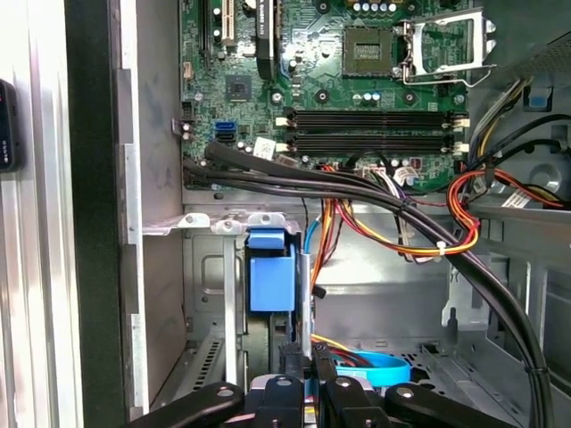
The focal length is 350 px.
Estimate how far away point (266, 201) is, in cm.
31.6
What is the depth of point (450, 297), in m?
0.272
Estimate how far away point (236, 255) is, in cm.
17.5
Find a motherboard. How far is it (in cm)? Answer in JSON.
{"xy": [292, 82], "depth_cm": 29.9}
